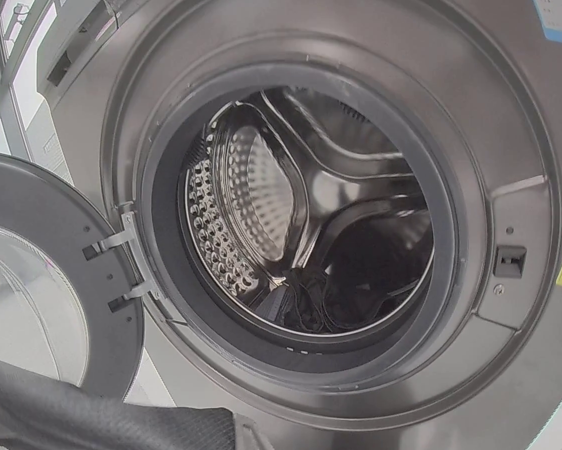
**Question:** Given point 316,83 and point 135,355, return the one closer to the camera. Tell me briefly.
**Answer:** point 316,83

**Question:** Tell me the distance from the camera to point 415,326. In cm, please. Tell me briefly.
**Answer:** Depth: 19.7 cm.

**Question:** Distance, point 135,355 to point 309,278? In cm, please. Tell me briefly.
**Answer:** approx 28.5 cm

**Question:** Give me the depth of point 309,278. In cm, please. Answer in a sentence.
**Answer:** The depth is 40.3 cm.

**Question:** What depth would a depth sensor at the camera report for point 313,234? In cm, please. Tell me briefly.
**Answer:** Somewhere near 51.8 cm.

